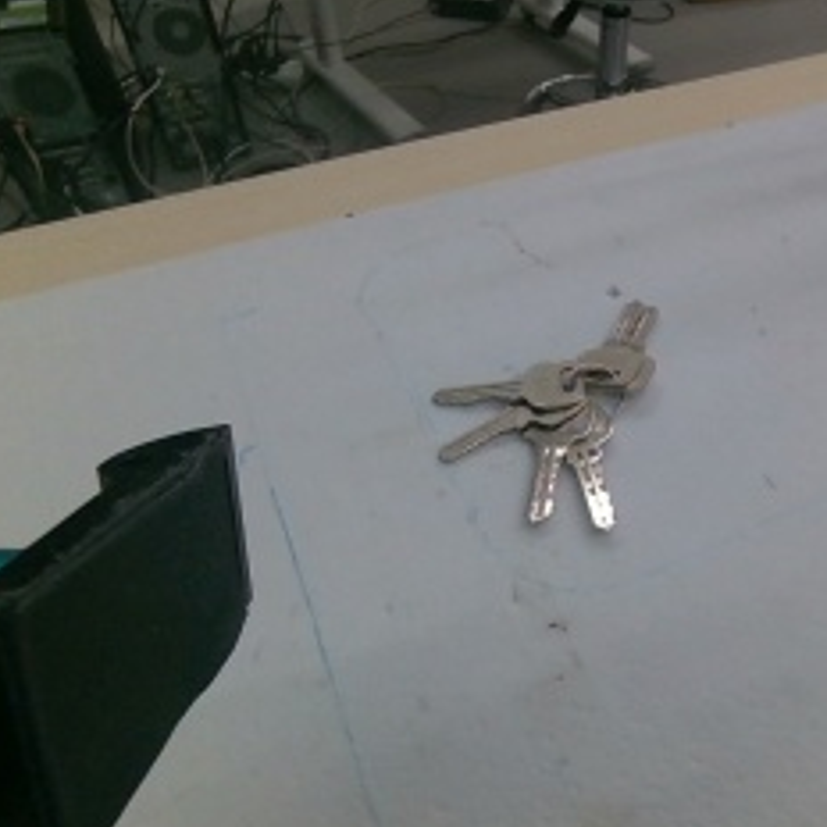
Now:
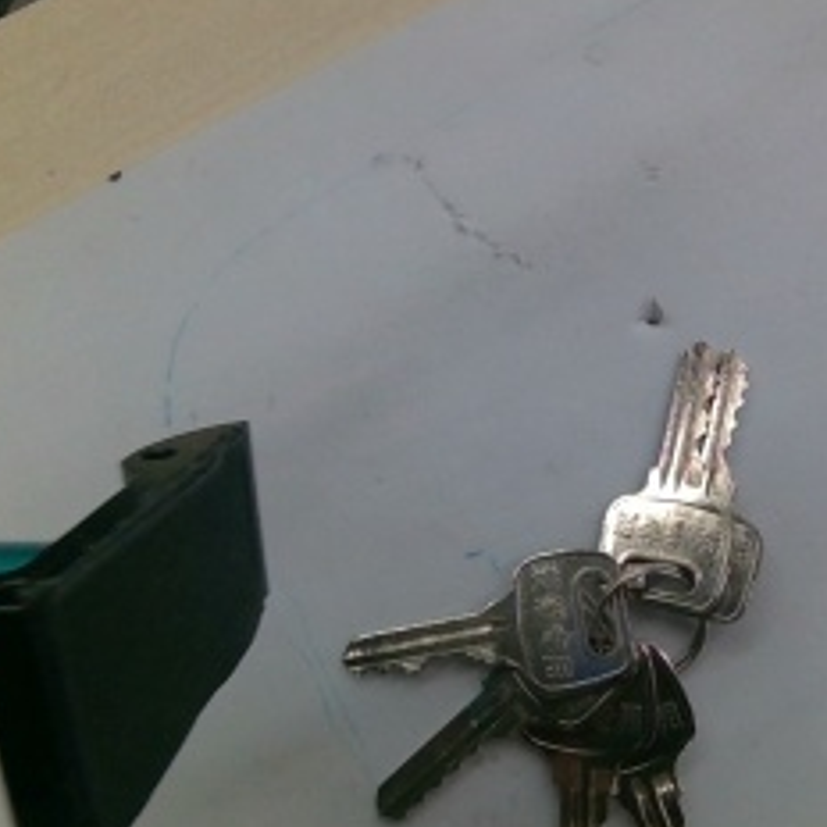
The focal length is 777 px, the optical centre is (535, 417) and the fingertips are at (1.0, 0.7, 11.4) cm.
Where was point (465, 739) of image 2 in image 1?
[491, 430]
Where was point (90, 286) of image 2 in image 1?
[328, 252]
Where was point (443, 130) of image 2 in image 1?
[518, 215]
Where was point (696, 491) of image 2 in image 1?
[624, 347]
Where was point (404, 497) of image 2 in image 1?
[475, 340]
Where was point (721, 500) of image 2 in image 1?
[638, 353]
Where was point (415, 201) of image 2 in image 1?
[499, 239]
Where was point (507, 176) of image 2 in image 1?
[548, 235]
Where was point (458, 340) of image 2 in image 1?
[513, 289]
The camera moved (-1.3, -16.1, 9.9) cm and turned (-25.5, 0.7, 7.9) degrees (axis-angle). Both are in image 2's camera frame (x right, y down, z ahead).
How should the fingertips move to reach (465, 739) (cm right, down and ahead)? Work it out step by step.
Same point in image 1: (491, 430)
Lens distortion: small
With the camera's turn undone = (491, 430) rotated by (25.5, -0.7, -7.9) degrees = (453, 71)
Disparity in y = 71 − 739 = -668 px
Pixels from centre = 71 − 417 = -346 px
Depth = (focal length × move down − pixels from centre × move ahead) ÷ disparity = (777 × (-16.1) − (-346) × 9.9) ÷ (-668) = (-12509.7 − (-3425.4)) ÷ (-668) = -9084.3 ÷ (-668) = 13.6 cm
Right of the camera = (x − centre x) × depth ÷ focal length = (465 − 535) × 13.6 ÷ 777 = -1.2 cm
Down from the camera = (y − centre y) × depth ÷ focal length = (739 − 417) × 13.6 ÷ 777 = 5.6 cm
From the fingertips = (right, down, depth) − fingertips = (-1.2, 5.6, 13.6) − (1.0, 0.7, 11.4) = (-2.2, 4.9, 2.2) cm
Would the fingertips close on that exact spot? no
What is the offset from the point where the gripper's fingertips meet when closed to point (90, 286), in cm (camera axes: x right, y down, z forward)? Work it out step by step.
Same point in image 1: (328, 252)
Lens distortion: small
With the camera's turn undone = (328, 252) rotated by (25.5, -0.7, -7.9) degrees = (218, -137)
Disparity in y = -137 − 286 = -423 px
Pixels from centre = -137 − 417 = -554 px
Depth = (focal length × move down − pixels from centre × move ahead) ÷ disparity = (777 × (-16.1) − (-554) × 9.9) ÷ (-423) = (-12509.7 − (-5484.6)) ÷ (-423) = -7025.1 ÷ (-423) = 16.6 cm
Right of the camera = (x − centre x) × depth ÷ focal length = (90 − 535) × 16.6 ÷ 777 = -9.5 cm
Down from the camera = (y − centre y) × depth ÷ focal length = (286 − 417) × 16.6 ÷ 777 = -2.8 cm
From the fingertips = (right, down, depth) − fingertips = (-9.5, -2.8, 16.6) − (1.0, 0.7, 11.4) = (-10.5, -3.5, 5.2) cm
Would the fingertips close on that exact spot? no
